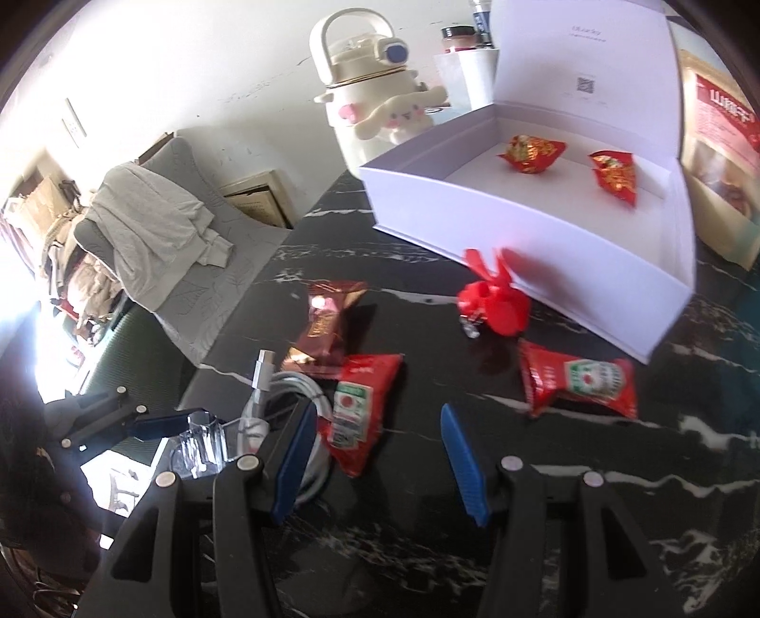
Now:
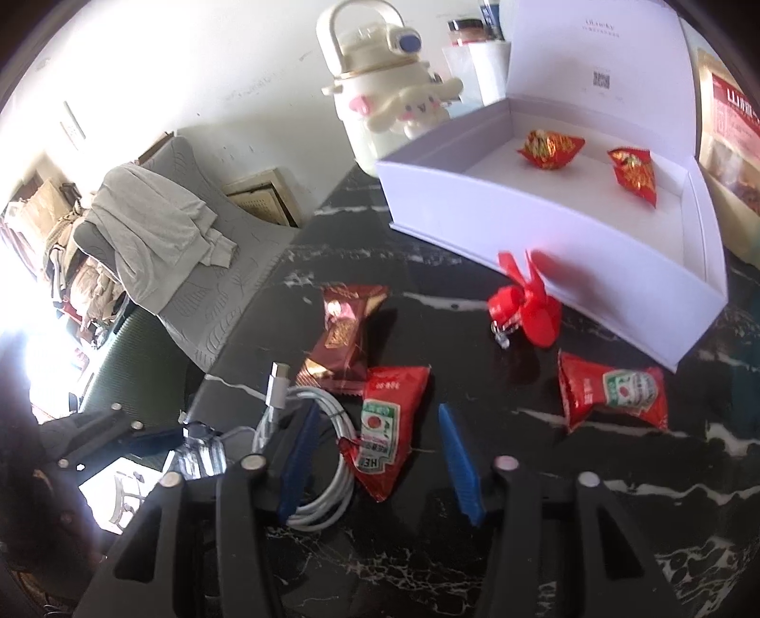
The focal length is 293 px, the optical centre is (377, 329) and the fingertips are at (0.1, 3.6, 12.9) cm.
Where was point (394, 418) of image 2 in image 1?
[365, 398]
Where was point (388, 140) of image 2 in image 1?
[374, 146]
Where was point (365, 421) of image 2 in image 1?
[338, 400]
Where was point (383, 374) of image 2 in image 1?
[359, 360]
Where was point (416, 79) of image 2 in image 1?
[402, 88]
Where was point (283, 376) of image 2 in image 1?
[269, 362]
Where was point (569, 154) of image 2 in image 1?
[549, 158]
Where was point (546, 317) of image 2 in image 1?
[509, 309]
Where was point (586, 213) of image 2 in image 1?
[557, 215]
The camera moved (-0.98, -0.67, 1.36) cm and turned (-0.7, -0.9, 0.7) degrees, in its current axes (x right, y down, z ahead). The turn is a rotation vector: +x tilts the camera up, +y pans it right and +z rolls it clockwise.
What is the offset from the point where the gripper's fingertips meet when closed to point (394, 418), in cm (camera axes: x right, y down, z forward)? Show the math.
Same point in image 1: (365, 398)
Lens distortion: small
Without the rotation = (365, 398) rotated by (0.7, 0.9, -0.7) degrees = (370, 394)
Shift in x = 370 - 394 = -24 px
Pixels from centre = 370 - 377 = -7 px
Depth = (focal length × move right - pixels from centre × move ahead) / shift = (293 × (-0.98) - (-7) × 1.36) / (-24) = (-287.14 - (-9.52)) / (-24) = -277.62 / (-24) = 11.6 cm
Right of the camera = (x - centre x) × depth / focal length = (394 - 377) × 11.6 / 293 = 0.7 cm
Down from the camera = (y - centre y) × depth / focal length = (418 - 329) × 11.6 / 293 = 3.5 cm
From the fingertips = (right, down, depth) - fingertips = (0.7, 3.5, 11.6) - (0.1, 3.6, 12.9) = (0.6, -0.1, -1.3) cm
Between the fingers? yes
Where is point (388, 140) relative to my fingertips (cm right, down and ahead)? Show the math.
Same point in image 1: (374, 146)
Lens distortion: too large to triangulate
Estimated depth ≈ 21.3 cm
Right of the camera ≈ 0.9 cm
Down from the camera ≈ -16.2 cm
From the fingertips = (right, down, depth) - fingertips = (0.9, -16.2, 21.3) - (0.1, 3.6, 12.9) = (0.8, -19.8, 8.4) cm
Between the fingers? no
